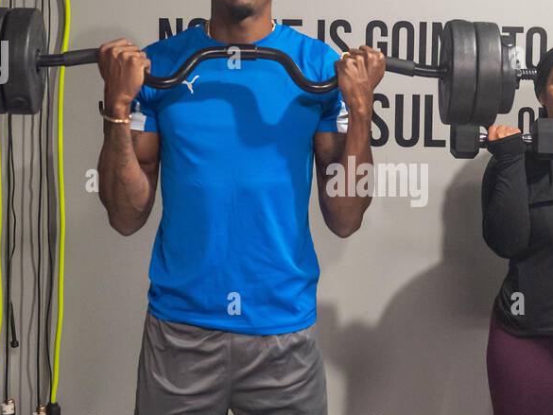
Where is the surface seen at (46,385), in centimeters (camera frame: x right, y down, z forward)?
(-74, 57, 338)

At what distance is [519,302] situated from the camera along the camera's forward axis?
283 cm

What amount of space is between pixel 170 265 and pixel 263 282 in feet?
0.76

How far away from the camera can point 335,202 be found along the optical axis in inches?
97.4

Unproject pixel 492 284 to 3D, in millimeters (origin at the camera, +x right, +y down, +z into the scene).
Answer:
(710, 252, 3311)

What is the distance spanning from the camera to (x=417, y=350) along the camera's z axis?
3.34 m

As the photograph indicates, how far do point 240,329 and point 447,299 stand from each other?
113 cm

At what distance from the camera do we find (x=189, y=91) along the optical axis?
2447 millimetres

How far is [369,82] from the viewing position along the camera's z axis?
2.34m

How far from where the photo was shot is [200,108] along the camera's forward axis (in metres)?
2.43

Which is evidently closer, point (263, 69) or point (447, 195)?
point (263, 69)

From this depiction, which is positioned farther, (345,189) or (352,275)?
(352,275)

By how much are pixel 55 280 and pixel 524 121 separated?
1.60 meters

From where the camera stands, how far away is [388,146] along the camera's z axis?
3.31m

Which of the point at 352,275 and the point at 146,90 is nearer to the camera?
the point at 146,90

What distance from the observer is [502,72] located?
242cm

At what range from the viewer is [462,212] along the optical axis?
3315 millimetres

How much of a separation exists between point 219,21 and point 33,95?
18.8 inches

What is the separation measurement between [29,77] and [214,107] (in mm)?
443

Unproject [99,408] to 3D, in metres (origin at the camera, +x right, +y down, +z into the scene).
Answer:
(-0.57, 0.65, 3.38)

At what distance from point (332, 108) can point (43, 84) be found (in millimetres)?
705
